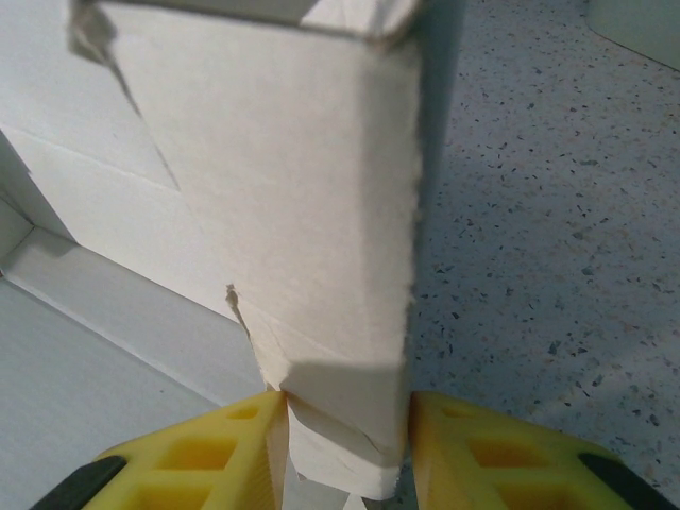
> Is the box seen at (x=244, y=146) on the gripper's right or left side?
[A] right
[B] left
B
